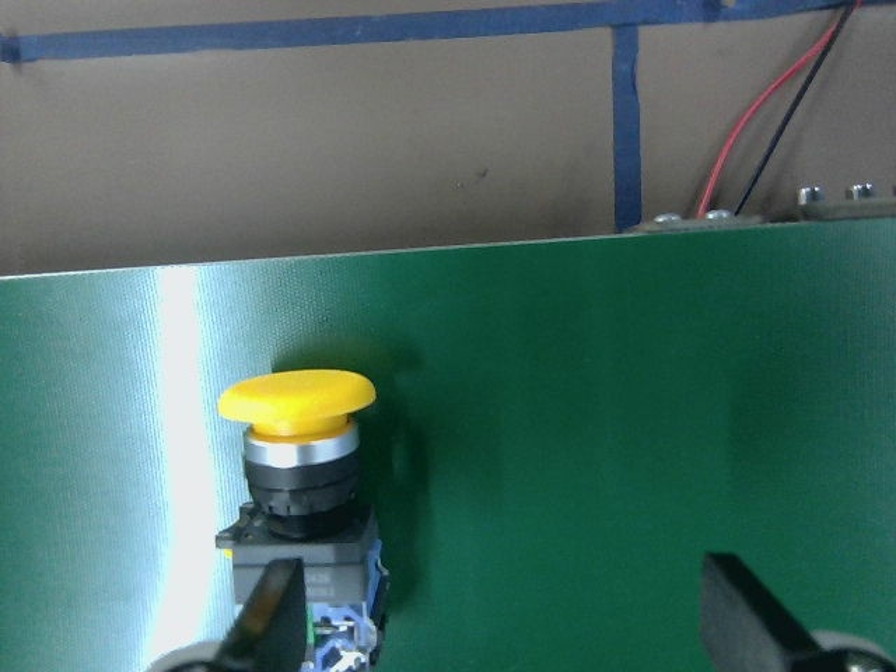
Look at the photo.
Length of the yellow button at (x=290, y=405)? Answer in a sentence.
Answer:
In real life, the yellow button at (x=290, y=405) is about 0.039m long.
